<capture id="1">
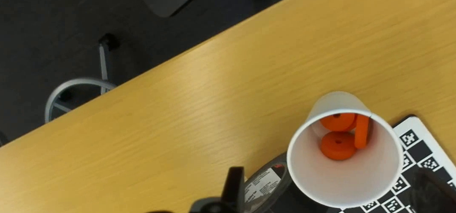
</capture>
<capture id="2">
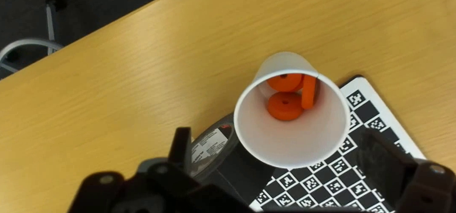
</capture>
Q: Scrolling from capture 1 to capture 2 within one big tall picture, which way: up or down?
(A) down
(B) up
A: A
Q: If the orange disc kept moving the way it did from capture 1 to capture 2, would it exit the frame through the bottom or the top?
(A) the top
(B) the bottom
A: A
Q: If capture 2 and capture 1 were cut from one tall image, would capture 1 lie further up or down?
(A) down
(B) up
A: B
